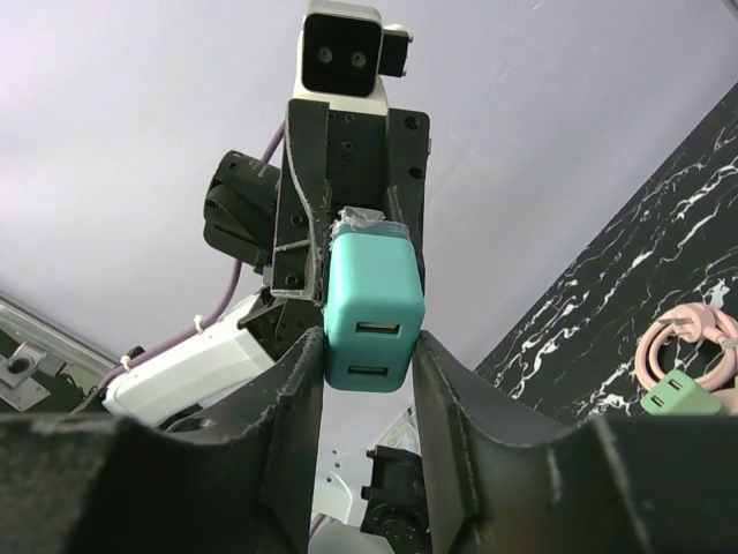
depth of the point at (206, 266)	27.7 in
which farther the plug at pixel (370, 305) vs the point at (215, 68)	the point at (215, 68)
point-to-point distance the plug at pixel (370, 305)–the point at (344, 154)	5.4 in
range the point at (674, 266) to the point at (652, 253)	1.7 in
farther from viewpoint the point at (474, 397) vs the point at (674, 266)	the point at (674, 266)
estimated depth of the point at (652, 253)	21.7 in
